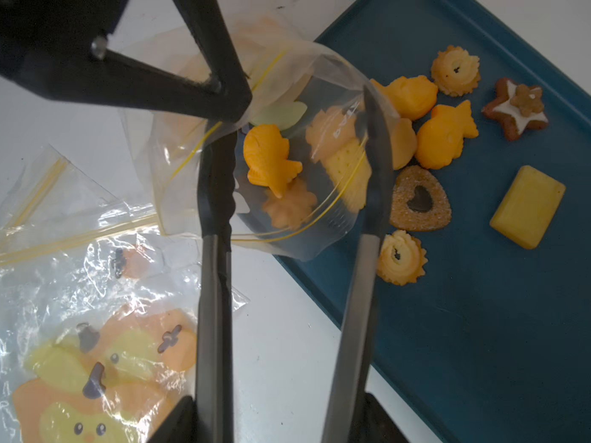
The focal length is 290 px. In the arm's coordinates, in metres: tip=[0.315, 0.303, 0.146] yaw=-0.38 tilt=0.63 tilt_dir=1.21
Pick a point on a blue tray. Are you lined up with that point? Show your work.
Blue tray: at (520, 352)
Going straight down, the gripper lands at: (275, 348)
Gap right in the picture ~ 0.188 m
Gap up in the picture ~ 0.000 m
Picture right, in the arm's axes = (cos(yaw), sin(yaw)) = (cos(-0.38), sin(-0.38)) = (0.929, -0.371)
Picture up, in the arm's axes = (-sin(yaw), cos(yaw)) = (0.371, 0.929)
Move = gap right * picture right + gap up * picture up = 0.188 * (0.929, -0.371) + 0.000 * (0.371, 0.929) = (0.175, -0.070) m
New position = tip + move = (0.315, 0.303) + (0.175, -0.070) = (0.490, 0.233) m
Length of the move = sqrt(0.175**2 + (-0.070)**2) = 0.188 m
Lined up (within 0.02 m)? 0.188 >= 0.02, so no
